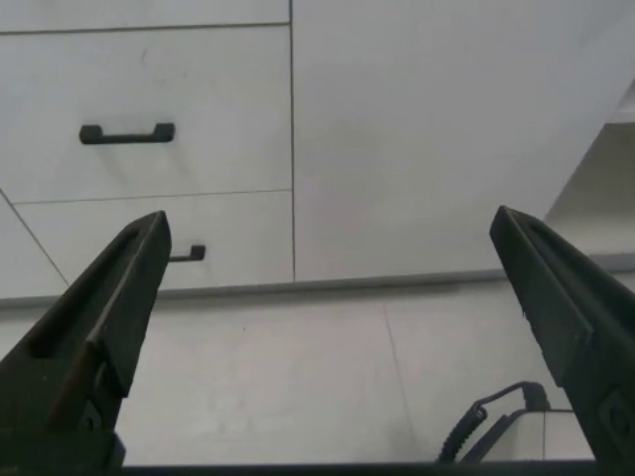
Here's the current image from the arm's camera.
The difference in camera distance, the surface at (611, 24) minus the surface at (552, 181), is -178mm.
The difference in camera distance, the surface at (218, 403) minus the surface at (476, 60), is 254mm.
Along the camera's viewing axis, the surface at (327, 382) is 753mm out.
